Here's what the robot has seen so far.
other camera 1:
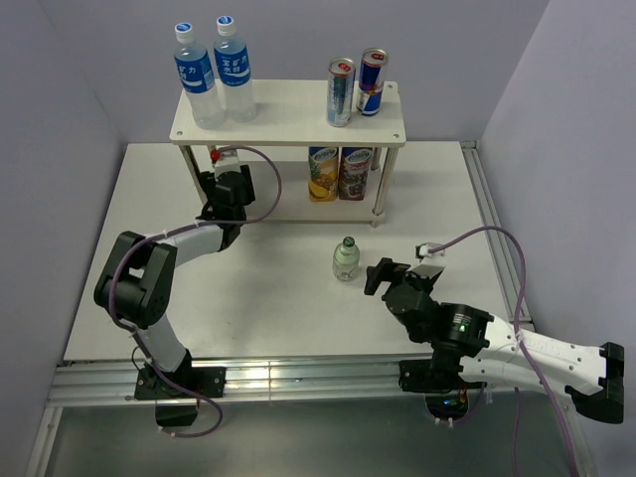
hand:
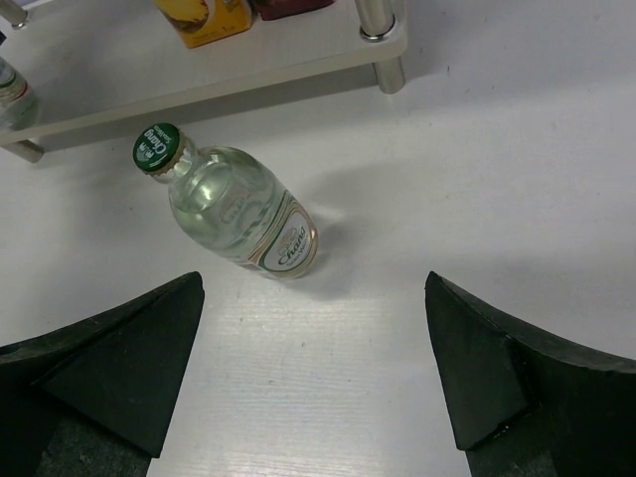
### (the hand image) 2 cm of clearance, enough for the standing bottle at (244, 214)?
No

